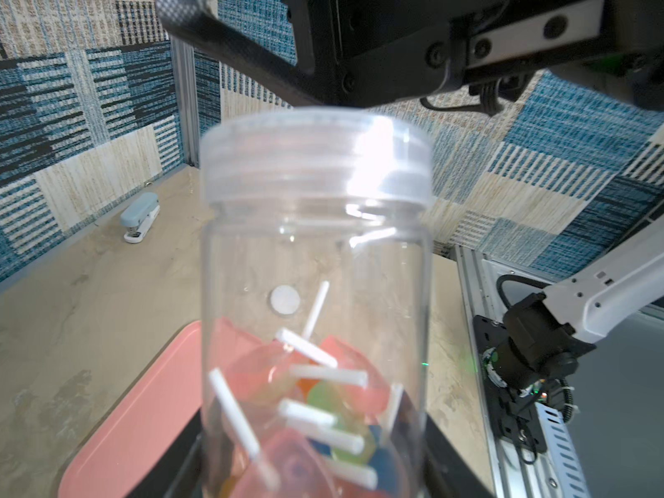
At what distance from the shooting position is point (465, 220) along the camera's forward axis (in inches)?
25.92

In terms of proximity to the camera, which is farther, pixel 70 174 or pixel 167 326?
pixel 70 174

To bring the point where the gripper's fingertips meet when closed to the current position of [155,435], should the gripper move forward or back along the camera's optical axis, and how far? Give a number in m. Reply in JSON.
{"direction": "forward", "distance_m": 0.208}

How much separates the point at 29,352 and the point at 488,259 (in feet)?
2.751

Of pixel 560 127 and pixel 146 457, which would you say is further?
pixel 560 127

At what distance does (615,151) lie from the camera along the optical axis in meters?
0.519

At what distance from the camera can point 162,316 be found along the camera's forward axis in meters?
0.405

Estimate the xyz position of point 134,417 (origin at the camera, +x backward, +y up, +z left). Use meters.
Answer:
(-0.310, -0.181, 0.227)

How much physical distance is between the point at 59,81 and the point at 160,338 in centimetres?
40.2

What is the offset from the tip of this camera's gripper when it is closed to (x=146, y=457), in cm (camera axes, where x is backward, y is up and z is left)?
(-19.4, -16.0, 19.2)

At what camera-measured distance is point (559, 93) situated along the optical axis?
48.2 centimetres

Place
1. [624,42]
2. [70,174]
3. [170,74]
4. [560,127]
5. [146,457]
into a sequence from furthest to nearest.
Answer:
[170,74]
[560,127]
[70,174]
[146,457]
[624,42]

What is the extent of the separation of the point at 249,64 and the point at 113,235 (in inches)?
21.56

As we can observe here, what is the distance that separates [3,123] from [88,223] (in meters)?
0.202

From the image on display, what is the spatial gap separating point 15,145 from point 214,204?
54.2cm

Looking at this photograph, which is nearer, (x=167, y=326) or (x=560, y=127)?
(x=167, y=326)

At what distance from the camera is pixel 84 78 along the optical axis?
0.429 metres

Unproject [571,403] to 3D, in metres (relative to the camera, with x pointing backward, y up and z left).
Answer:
(-0.445, -0.215, -0.355)

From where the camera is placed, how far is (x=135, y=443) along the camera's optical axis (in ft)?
0.971

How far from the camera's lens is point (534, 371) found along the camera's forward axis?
39.5 centimetres

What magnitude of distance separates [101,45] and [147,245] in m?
0.322

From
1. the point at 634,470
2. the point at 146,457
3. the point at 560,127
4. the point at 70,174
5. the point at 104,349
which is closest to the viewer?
the point at 146,457

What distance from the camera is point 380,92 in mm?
113

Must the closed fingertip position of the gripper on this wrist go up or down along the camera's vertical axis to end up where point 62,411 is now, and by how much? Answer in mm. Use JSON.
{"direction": "down", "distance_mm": 125}

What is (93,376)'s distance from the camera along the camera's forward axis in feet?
1.088

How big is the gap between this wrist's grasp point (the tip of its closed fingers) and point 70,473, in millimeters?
347

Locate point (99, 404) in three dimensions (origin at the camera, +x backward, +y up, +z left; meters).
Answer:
(-0.315, -0.170, 0.273)
